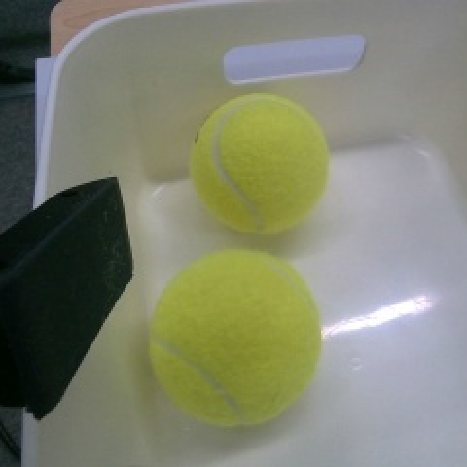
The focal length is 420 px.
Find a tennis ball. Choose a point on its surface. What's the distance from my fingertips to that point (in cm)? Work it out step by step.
Where the fingertips would meet: at (314, 215), depth ≈ 10.8 cm
Tennis ball: at (234, 325), depth ≈ 14.8 cm
Ahead = object depth − fingertip depth = 14.8 − 10.8 = 4.0 cm
Right of the fingertips ≈ -2.6 cm
Down from the fingertips ≈ 3.7 cm
Distance = √(ahead² + right² + down²) = √(4.0² + (-2.6)² + 3.7²) = 6.0 cm
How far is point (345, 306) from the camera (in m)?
0.211
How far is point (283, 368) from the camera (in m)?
0.154
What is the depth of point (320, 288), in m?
0.214
